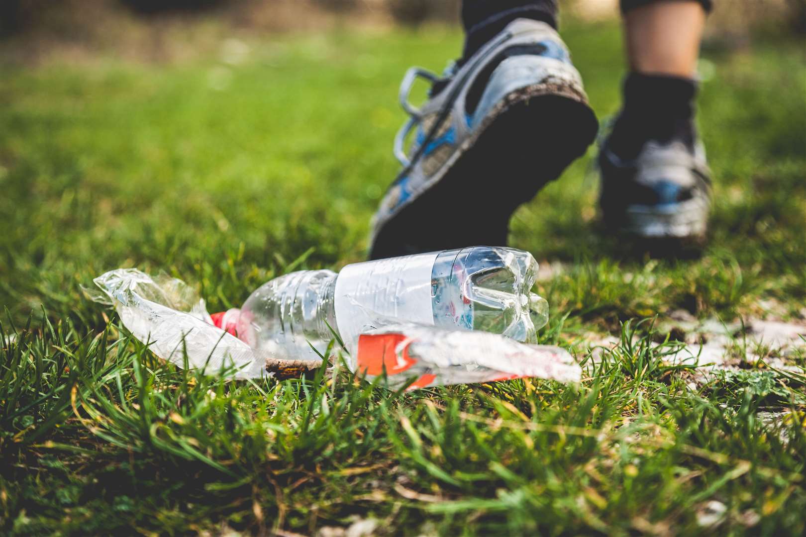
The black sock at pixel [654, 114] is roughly 0.082 metres across.
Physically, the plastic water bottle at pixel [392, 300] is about 0.206 metres in length.
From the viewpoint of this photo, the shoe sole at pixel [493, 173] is 0.529 metres away.
